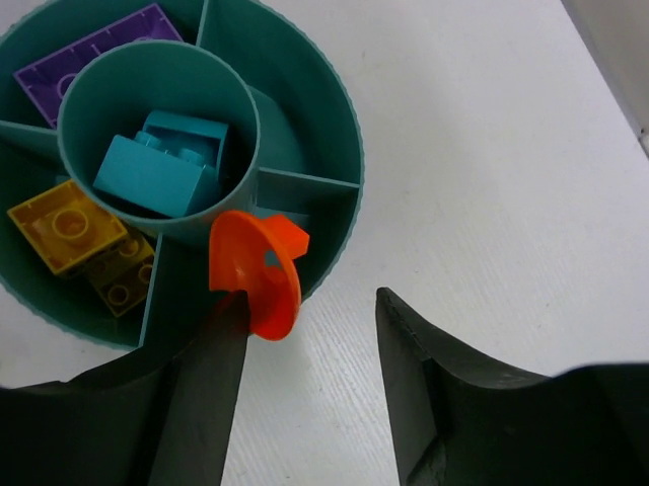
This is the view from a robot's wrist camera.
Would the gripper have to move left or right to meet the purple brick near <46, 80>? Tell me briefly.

To grasp the purple brick near <46, 80>, the jaws have to slide left.

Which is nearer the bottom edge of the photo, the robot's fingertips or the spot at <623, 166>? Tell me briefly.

The robot's fingertips are nearer the bottom of the photo than the spot at <623, 166>.

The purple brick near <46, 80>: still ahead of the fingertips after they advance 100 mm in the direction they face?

no

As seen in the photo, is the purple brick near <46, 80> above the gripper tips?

Yes.

